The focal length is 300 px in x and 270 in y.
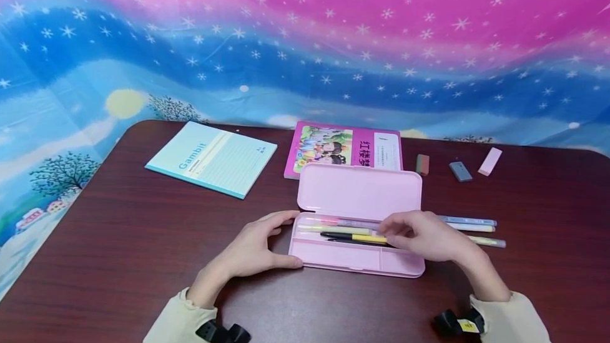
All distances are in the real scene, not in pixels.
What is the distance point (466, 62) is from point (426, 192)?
258 mm

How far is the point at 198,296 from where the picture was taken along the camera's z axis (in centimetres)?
37.1

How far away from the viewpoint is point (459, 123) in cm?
59.0

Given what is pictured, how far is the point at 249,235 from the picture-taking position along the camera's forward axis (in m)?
0.419

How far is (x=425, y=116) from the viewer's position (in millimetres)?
568

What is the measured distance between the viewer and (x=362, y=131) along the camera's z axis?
0.618 m

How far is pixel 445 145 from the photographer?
689 millimetres

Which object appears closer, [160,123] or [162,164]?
[162,164]

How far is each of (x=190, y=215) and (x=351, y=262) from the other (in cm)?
27.4

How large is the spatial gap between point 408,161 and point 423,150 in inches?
3.04

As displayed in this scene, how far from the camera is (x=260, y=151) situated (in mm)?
589

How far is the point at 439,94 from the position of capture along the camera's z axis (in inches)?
19.52

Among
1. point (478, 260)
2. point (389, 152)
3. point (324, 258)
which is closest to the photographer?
point (478, 260)

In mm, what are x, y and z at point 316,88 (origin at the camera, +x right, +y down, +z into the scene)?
(20, -165, 524)

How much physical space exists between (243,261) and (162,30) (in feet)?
1.264

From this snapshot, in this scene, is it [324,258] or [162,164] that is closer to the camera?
[324,258]

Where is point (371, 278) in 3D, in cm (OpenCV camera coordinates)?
(9.8, 17.4, 45.1)

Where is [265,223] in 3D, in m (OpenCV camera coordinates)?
(-0.057, 0.082, 0.439)

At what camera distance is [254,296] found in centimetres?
43.7

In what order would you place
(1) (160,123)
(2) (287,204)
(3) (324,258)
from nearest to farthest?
(3) (324,258) → (2) (287,204) → (1) (160,123)

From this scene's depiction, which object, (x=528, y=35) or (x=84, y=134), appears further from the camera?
(x=84, y=134)

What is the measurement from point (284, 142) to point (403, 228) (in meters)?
0.292

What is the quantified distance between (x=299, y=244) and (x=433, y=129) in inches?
14.91
